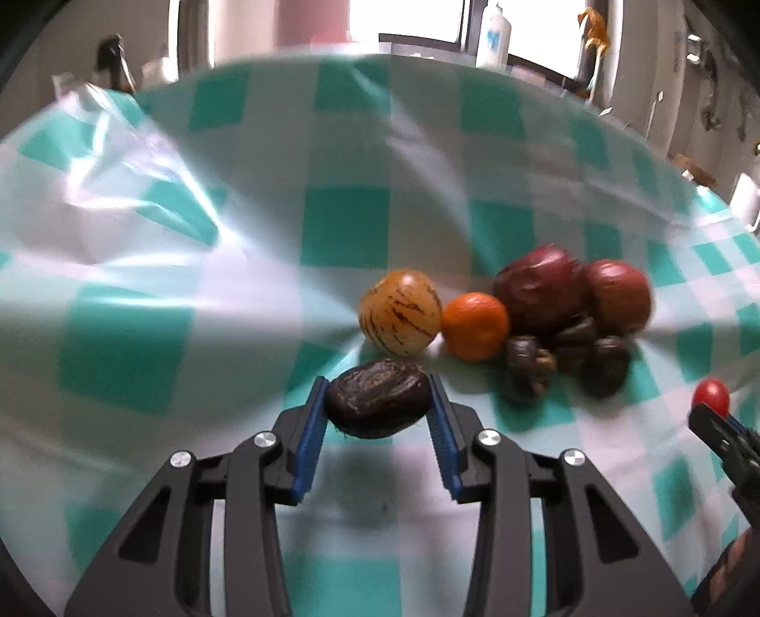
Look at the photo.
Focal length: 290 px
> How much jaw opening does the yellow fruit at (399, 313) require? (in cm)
Around 4.3 centimeters across.
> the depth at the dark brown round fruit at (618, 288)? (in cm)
Close to 14.2 centimeters.
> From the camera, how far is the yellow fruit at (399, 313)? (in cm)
Approximately 14.2 centimeters.
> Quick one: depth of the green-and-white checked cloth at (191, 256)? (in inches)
It's roughly 5.3 inches from the lens.
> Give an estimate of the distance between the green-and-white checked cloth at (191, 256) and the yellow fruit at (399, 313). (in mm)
That's roughly 117 millimeters.
